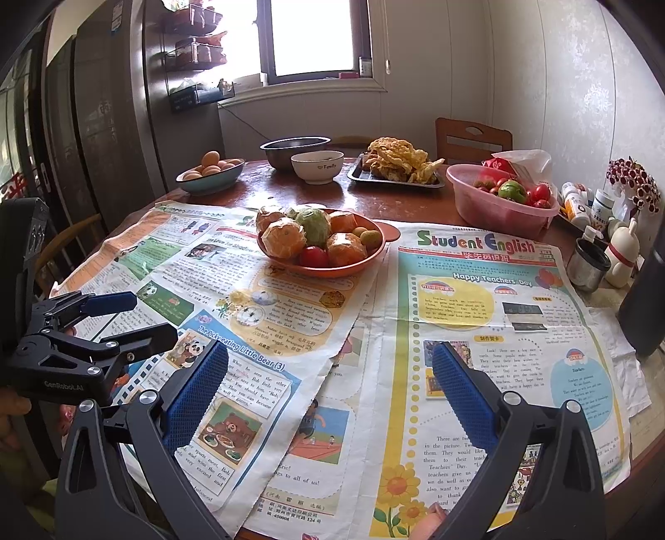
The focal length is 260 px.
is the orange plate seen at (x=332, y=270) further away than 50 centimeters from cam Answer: Nope
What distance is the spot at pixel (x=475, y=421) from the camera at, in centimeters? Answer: 7
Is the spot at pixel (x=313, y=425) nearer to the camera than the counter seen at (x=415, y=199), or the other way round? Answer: spot at pixel (x=313, y=425)
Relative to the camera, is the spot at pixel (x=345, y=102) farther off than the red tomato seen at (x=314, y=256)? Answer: Yep
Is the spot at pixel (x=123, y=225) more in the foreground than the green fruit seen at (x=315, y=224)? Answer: Nope
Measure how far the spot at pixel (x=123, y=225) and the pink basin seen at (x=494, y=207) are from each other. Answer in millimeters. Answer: 742
